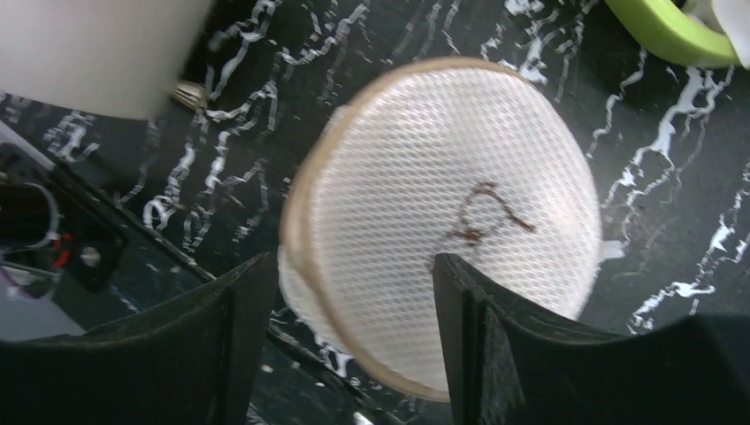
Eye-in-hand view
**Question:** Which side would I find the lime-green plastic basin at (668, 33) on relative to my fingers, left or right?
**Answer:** right

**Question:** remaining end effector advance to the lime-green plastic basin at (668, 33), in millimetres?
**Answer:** 103 millimetres

